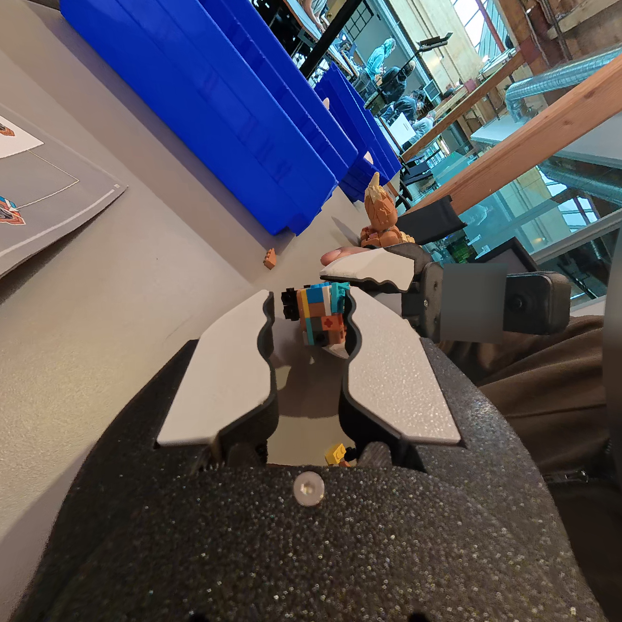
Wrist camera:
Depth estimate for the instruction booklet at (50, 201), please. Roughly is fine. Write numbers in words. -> Six inches
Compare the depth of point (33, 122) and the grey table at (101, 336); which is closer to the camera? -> The grey table at (101, 336)
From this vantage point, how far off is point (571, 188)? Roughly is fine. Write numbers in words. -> One hundred forty-eight inches
